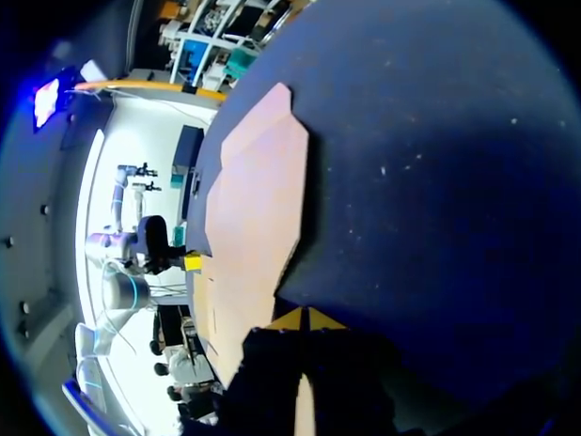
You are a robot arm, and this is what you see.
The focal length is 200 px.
how far between the point at (189, 137) and the point at (400, 336)
Give it in mm. A rough figure will do. Use a full sentence.
Measured in 3D, the distance from the point at (189, 137) to the point at (400, 336) is 1553 mm.

When you look at this picture and think about how far things are from the camera, which would you say is nearer, the point at (146, 139) or the point at (273, 158)? Use a full sentence.
When the point at (146, 139) and the point at (273, 158) are compared by distance to the camera, the closer is the point at (273, 158).

How far away from the viewer does the point at (317, 271) sit in mm? A rough figure will do. Tell me briefly.
The point at (317, 271) is at a depth of 100 mm.

which one is more distant the point at (400, 336) or the point at (281, 85)
Use a full sentence.
Out of the point at (400, 336) and the point at (281, 85), the one further from the camera is the point at (281, 85).

Please determine how far apart the point at (281, 85) and the point at (231, 260) are. Give it in mm. A rough figure will do. Use a full sentence.
The 3D distance between the point at (281, 85) and the point at (231, 260) comes to 186 mm.

I'd like the distance from the camera to the point at (231, 260). Give it in mm. A rough figure will do. Use a full sentence.
The distance from the camera to the point at (231, 260) is 207 mm.

